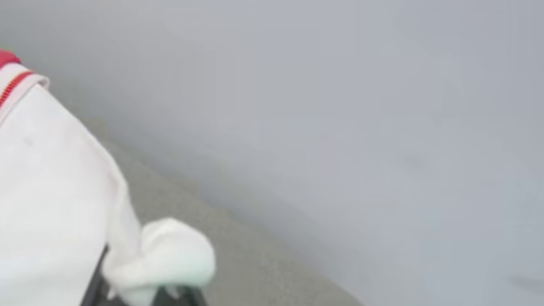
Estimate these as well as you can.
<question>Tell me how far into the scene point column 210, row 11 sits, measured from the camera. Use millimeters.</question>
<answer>452 mm.</answer>
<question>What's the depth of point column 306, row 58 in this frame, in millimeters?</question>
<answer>468 mm.</answer>
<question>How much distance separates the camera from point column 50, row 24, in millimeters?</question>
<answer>487 mm.</answer>
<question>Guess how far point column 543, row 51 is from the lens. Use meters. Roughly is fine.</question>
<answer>0.43 m.</answer>
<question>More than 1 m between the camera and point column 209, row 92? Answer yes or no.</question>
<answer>No.</answer>
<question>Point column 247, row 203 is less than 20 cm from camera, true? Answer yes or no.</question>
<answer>No.</answer>
